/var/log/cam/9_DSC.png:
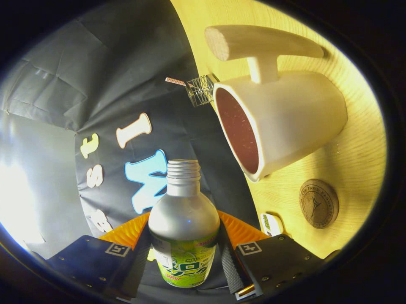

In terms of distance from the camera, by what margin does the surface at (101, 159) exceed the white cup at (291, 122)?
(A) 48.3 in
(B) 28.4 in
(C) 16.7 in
(B) 28.4 in
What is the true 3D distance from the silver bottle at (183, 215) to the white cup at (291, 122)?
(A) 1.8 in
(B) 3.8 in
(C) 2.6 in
(B) 3.8 in
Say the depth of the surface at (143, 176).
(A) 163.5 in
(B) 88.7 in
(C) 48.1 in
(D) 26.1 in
(D) 26.1 in
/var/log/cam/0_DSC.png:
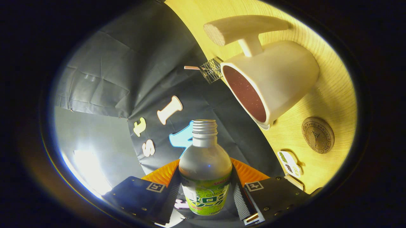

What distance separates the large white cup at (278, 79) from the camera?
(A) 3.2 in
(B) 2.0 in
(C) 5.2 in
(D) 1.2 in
(B) 2.0 in
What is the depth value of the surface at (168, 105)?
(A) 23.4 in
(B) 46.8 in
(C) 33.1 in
(C) 33.1 in
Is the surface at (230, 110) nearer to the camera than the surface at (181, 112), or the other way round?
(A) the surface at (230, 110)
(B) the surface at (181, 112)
(A) the surface at (230, 110)
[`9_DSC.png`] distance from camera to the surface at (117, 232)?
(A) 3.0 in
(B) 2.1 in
(A) 3.0 in
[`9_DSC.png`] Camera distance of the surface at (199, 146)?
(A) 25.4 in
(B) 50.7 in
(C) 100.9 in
(A) 25.4 in
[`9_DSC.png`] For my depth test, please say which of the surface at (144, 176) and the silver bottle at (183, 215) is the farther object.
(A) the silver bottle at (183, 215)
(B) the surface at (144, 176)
(B) the surface at (144, 176)
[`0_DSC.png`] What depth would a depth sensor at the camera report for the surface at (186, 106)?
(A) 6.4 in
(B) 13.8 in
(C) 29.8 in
(C) 29.8 in
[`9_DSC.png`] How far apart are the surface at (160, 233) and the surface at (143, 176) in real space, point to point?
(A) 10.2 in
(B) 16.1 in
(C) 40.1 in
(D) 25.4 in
(D) 25.4 in
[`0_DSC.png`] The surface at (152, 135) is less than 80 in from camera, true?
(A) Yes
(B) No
(A) Yes
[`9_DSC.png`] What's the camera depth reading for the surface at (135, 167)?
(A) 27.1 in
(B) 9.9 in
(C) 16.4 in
(A) 27.1 in
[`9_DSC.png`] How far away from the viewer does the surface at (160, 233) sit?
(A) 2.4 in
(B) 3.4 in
(B) 3.4 in
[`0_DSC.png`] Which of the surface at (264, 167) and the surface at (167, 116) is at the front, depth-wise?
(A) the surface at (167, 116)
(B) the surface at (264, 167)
(B) the surface at (264, 167)
